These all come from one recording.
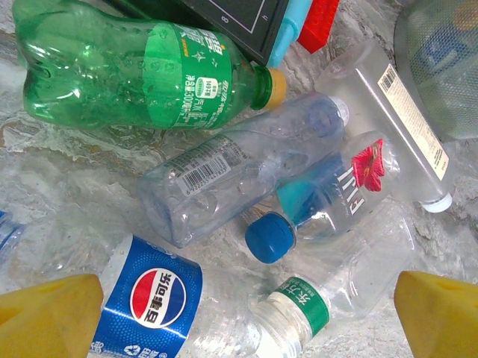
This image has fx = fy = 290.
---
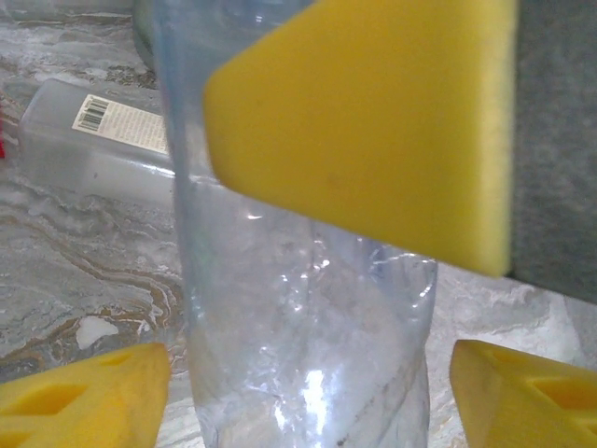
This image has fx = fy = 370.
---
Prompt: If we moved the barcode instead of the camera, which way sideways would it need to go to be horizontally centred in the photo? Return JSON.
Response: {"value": "right"}

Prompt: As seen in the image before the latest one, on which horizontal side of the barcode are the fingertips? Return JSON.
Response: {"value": "left"}

